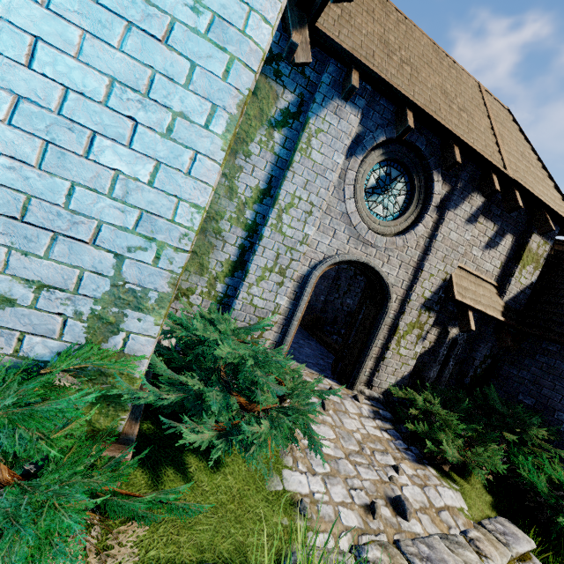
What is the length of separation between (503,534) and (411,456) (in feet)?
4.74

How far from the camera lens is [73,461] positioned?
2059 mm

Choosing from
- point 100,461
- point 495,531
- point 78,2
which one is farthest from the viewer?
point 495,531

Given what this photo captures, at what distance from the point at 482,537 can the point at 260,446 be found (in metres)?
3.88

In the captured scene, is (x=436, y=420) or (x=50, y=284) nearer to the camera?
(x=50, y=284)

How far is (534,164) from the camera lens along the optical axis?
7.80 meters

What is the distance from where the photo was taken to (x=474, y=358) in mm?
7688

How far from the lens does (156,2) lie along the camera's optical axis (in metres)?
1.94

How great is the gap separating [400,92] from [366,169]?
4.65 feet

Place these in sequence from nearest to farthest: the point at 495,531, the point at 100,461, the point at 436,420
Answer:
the point at 100,461 → the point at 495,531 → the point at 436,420

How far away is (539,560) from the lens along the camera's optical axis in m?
4.50

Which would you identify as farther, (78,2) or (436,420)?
(436,420)

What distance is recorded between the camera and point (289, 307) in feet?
19.1

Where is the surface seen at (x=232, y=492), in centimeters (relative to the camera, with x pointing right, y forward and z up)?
(-52, 296, -221)

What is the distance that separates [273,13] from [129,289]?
7.96 feet

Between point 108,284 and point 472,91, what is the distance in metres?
9.93

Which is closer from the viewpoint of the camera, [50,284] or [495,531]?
[50,284]

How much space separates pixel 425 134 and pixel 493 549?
7.17 metres

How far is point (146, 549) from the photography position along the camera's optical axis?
211 cm

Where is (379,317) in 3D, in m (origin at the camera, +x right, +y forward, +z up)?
(2.26, 6.55, -0.83)

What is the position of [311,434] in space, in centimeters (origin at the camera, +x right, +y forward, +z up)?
(30, 289, -157)

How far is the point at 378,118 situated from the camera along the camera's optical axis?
18.6 ft

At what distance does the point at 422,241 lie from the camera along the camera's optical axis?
6.56 metres
